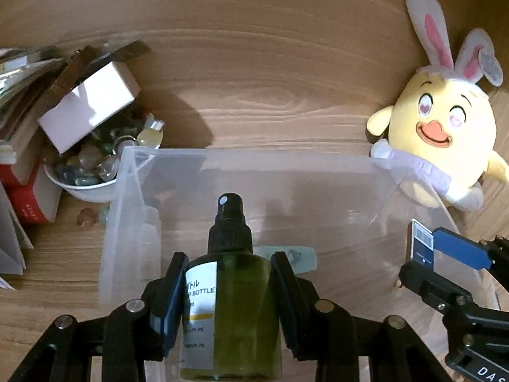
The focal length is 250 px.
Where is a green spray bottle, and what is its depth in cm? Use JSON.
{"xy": [231, 307], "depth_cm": 8.1}
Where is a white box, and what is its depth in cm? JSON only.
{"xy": [90, 105], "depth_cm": 14.3}
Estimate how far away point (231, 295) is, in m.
0.084
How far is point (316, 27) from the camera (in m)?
0.198
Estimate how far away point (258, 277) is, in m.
0.091
